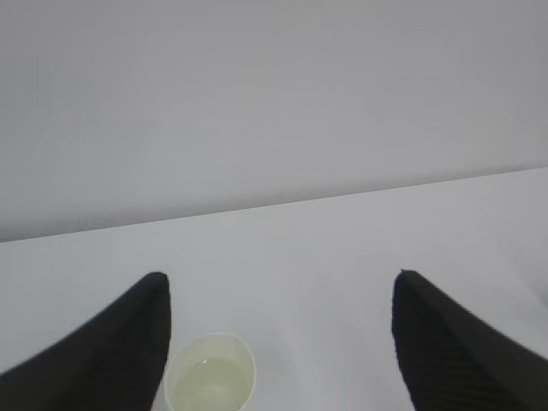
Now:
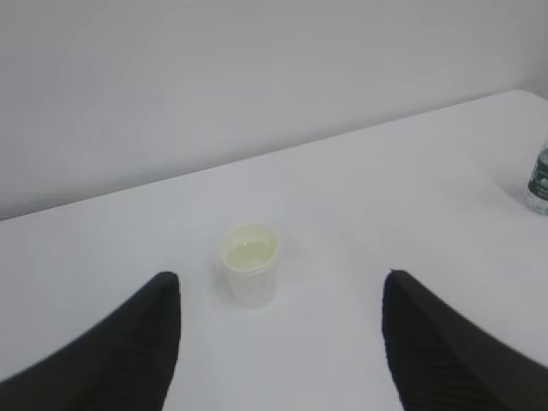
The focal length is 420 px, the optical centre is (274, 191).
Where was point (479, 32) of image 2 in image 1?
[518, 106]
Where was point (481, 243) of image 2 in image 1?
hidden
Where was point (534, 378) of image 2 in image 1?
on the gripper
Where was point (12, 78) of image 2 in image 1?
out of view
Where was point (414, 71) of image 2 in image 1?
[439, 139]
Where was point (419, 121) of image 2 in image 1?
[438, 197]
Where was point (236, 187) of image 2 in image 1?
[207, 256]
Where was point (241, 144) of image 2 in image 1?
[221, 197]
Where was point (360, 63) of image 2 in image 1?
[379, 122]
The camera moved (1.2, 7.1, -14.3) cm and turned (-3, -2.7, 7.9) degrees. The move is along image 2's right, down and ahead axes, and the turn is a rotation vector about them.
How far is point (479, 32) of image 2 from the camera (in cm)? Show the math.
In image 1: (518, 106)
Lens distortion: small
With the camera's turn undone = (518, 106) rotated by (3, 2.7, -7.9) degrees = (533, 44)
Parallax in x = 533 - 479 = 54 px
Pixels from centre = 533 - 274 = 259 px
Depth = (focal length · move right - pixels from centre · move ahead) / parallax = (420 · 1.2 - 259 · (-14.3)) / 54 = (504 - (-3703.7)) / 54 = 4207.7 / 54 = 77.9 cm
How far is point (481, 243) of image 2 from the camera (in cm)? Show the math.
In image 1: hidden, so can't triangulate
Estimated depth ≈ 56.8 cm
